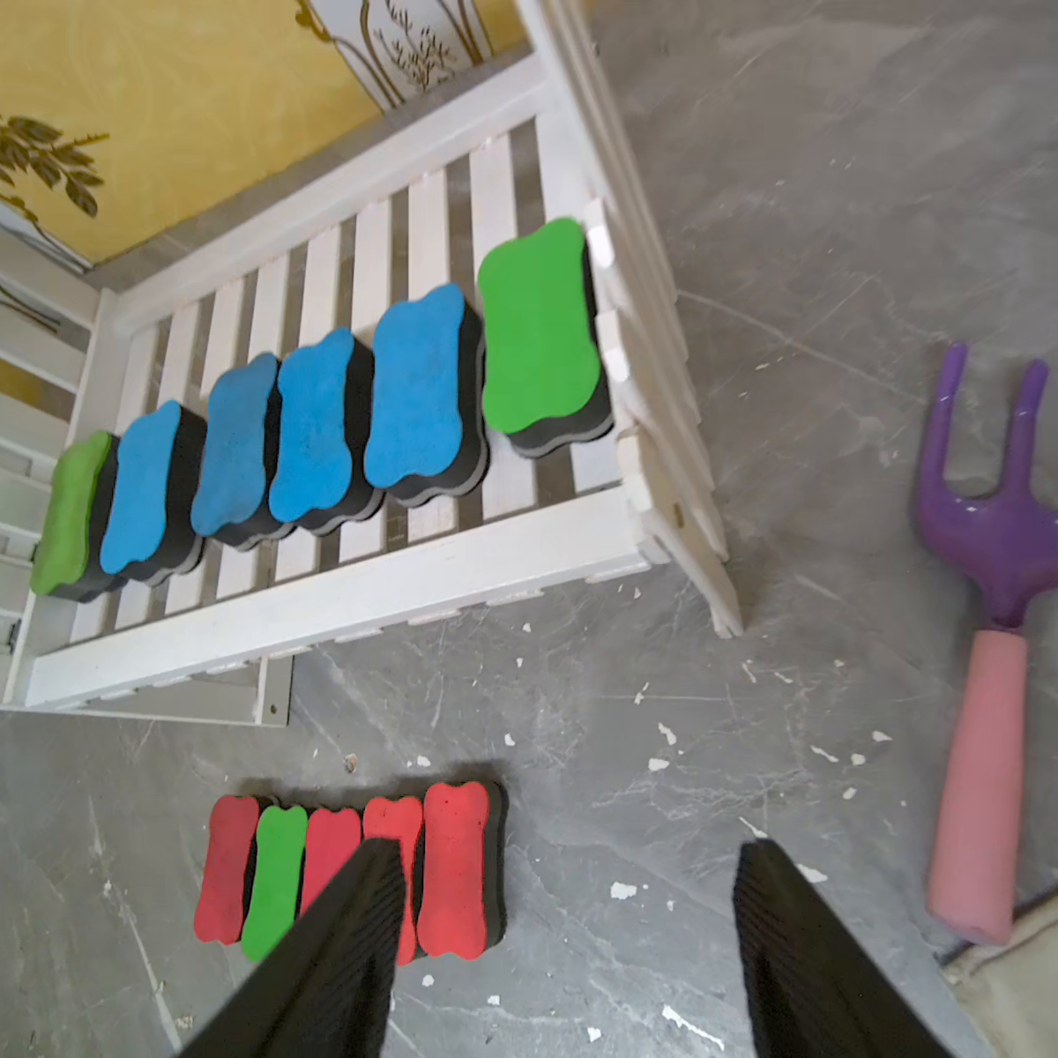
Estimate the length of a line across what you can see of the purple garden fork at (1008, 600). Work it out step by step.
Actual span ~ 21.3 cm
Edge pixels: (968, 939), (1038, 359)
Span in the image = sqrt((1038 - 968)**2 + (939 - 359)**2) = 584 px
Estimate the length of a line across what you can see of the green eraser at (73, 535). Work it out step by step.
Actual span ~ 7.0 cm
Edge pixels: (73, 445), (73, 599)
Span in the image = 599 - 445 = 154 px
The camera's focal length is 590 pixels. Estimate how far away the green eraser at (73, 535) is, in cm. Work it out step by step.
Depth = focal length * actual span / span in the image = 590 * 7.0 / 154 = 26.8 cm
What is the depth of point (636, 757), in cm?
28.6
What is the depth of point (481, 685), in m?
0.330
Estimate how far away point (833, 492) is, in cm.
28.7
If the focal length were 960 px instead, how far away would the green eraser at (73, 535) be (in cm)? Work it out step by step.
Depth = focal length * actual span / span in the image = 960 * 7.0 / 154 = 43.6 cm
